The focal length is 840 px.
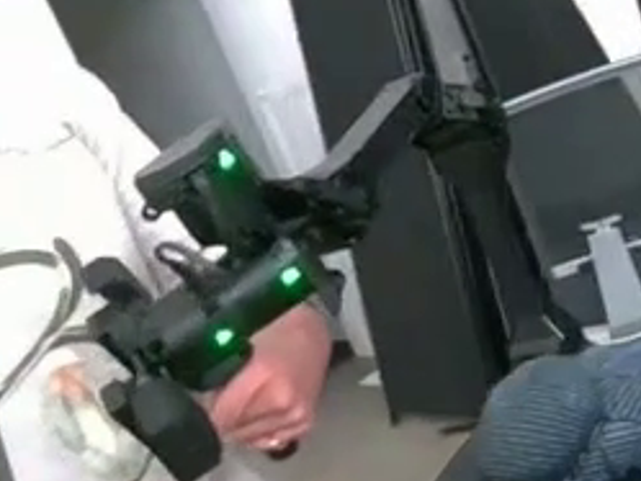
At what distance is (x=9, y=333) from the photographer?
2.264ft

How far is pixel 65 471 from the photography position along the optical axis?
2.269 ft

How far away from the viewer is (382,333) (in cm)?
342.2

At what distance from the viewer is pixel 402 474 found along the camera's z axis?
3.005m

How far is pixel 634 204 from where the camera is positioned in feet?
6.597

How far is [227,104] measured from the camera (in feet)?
13.913

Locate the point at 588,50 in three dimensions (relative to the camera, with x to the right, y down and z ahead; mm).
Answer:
(1036, -736, 3166)

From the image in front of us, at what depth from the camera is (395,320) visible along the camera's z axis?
3333 mm

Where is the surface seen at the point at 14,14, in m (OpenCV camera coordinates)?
(-1.207, -0.901, 3.695)

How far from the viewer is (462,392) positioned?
124.95 inches

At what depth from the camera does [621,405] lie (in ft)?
0.268

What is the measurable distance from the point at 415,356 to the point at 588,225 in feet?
4.602

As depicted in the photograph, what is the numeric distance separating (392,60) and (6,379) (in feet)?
8.380

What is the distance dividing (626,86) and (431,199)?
1125 millimetres

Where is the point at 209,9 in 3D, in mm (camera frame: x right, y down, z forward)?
(-499, -1088, 4202)
